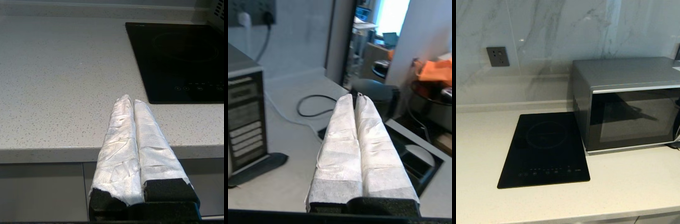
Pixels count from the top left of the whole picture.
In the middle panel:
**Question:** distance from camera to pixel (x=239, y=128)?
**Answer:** Roughly 41.0 centimetres.

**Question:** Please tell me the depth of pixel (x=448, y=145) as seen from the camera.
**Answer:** That's 185.4 centimetres.

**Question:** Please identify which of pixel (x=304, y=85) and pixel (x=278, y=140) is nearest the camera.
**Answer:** Pixel (x=278, y=140) is the nearer one.

